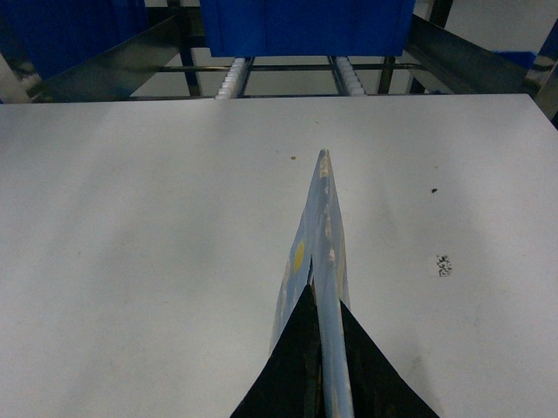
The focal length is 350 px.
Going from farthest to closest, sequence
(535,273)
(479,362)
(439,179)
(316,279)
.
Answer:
1. (439,179)
2. (535,273)
3. (479,362)
4. (316,279)

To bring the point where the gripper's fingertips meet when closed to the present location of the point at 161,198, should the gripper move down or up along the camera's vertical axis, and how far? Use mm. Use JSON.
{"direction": "up", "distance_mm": 39}

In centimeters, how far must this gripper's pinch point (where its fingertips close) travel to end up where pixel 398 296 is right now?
17.0

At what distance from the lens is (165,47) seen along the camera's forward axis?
0.906m

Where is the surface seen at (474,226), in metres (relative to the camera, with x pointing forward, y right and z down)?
(0.289, 0.156, 0.009)

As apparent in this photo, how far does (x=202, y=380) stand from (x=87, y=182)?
23.2 cm

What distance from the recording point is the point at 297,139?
1.219 feet

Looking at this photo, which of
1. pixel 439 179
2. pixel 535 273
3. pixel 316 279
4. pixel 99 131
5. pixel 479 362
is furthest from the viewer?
pixel 99 131

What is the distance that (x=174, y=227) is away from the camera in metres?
0.300

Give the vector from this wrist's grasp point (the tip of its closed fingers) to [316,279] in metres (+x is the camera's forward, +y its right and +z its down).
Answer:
(0.000, 0.000, -0.005)

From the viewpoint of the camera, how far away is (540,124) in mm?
376

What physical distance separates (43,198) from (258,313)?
0.794 ft

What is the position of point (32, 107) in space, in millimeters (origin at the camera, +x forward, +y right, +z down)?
(426, -312, -134)

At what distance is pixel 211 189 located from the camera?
0.328 metres

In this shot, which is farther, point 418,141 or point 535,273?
point 418,141

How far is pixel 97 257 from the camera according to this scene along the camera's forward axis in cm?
28.3

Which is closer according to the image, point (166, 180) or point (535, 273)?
point (535, 273)

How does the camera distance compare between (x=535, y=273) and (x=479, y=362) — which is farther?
(x=535, y=273)

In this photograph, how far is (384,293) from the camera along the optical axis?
254 millimetres

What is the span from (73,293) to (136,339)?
68 mm

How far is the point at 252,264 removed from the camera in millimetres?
274

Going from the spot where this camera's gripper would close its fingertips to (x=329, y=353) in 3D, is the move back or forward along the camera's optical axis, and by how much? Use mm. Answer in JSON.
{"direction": "back", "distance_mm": 21}

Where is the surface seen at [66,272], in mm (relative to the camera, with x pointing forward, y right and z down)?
(275, -175, 44)

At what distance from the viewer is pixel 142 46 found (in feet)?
2.544

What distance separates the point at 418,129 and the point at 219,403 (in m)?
0.323

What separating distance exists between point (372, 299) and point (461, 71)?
0.580 metres

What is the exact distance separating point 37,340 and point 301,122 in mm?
309
